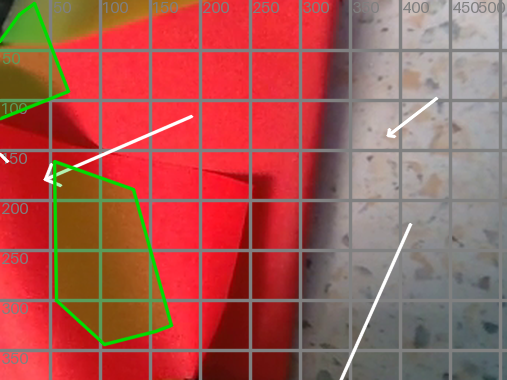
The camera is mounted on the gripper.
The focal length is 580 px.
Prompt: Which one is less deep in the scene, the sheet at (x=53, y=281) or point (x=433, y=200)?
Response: point (x=433, y=200)

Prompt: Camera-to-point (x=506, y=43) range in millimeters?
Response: approximately 77 mm

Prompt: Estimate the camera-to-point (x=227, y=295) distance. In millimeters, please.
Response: approximately 91 mm

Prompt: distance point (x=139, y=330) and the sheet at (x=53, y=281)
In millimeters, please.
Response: approximately 21 mm

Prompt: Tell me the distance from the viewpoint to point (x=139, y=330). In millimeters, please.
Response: approximately 100 mm

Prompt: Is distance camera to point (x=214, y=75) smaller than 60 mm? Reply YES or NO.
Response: NO

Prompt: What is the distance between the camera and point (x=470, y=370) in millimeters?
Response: approximately 80 mm

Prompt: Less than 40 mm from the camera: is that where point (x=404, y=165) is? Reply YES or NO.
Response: NO

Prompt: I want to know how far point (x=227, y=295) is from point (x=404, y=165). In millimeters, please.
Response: approximately 33 mm

